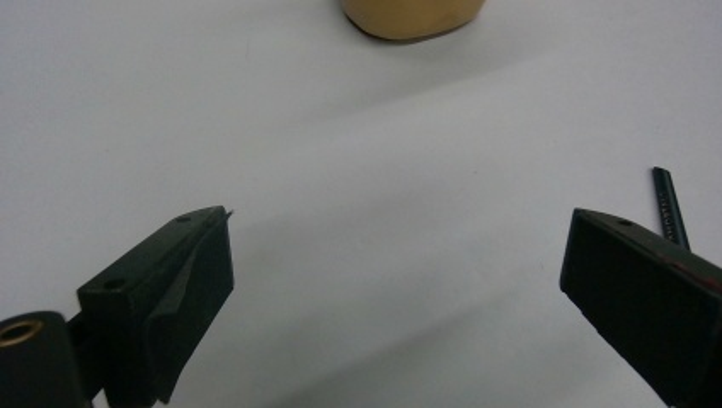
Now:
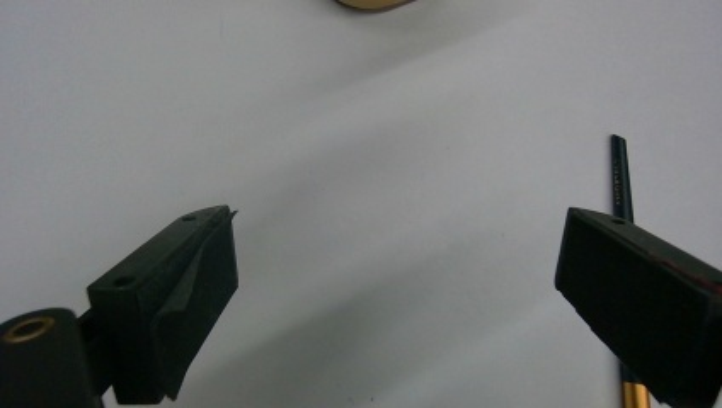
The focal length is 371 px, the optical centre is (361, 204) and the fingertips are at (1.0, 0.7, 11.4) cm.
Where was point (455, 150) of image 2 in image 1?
[483, 174]
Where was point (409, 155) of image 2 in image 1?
[433, 177]
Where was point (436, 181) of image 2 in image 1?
[463, 204]
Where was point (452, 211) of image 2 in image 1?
[481, 237]
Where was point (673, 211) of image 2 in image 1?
out of view
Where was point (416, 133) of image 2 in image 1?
[440, 156]
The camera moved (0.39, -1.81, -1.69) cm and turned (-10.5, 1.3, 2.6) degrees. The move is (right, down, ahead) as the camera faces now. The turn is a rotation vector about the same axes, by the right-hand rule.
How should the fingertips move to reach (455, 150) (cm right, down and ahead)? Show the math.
Match in image 1: (483, 174)
Lens distortion: small
With the camera's turn undone = (483, 174) rotated by (10.5, -1.3, -2.6) degrees = (475, 99)
Disparity in y = 99 - 150 = -51 px
Pixels from centre = 99 - 204 = -105 px
Depth = (focal length * move down - pixels from centre * move ahead) / disparity = (371 * (-1.81) - (-105) * (-1.69)) / (-51) = (-671.51 - 177.45) / (-51) = -848.96 / (-51) = 16.6 cm
Right of the camera = (x - centre x) * depth / focal length = (455 - 361) * 16.6 / 371 = 4.2 cm
Down from the camera = (y - centre y) * depth / focal length = (150 - 204) * 16.6 / 371 = -2.4 cm
From the fingertips = (right, down, depth) - fingertips = (4.2, -2.4, 16.6) - (1.0, 0.7, 11.4) = (3.2, -3.1, 5.2) cm
Between the fingers? no
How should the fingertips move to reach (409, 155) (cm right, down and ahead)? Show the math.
Match in image 1: (433, 177)
Lens distortion: small
With the camera's turn undone = (433, 177) rotated by (10.5, -1.3, -2.6) degrees = (424, 104)
Disparity in y = 104 - 155 = -51 px
Pixels from centre = 104 - 204 = -100 px
Depth = (focal length * move down - pixels from centre * move ahead) / disparity = (371 * (-1.81) - (-100) * (-1.69)) / (-51) = (-671.51 - 169) / (-51) = -840.51 / (-51) = 16.5 cm
Right of the camera = (x - centre x) * depth / focal length = (409 - 361) * 16.5 / 371 = 2.1 cm
Down from the camera = (y - centre y) * depth / focal length = (155 - 204) * 16.5 / 371 = -2.2 cm
From the fingertips = (right, down, depth) - fingertips = (2.1, -2.2, 16.5) - (1.0, 0.7, 11.4) = (1.1, -2.9, 5.1) cm
Between the fingers? no
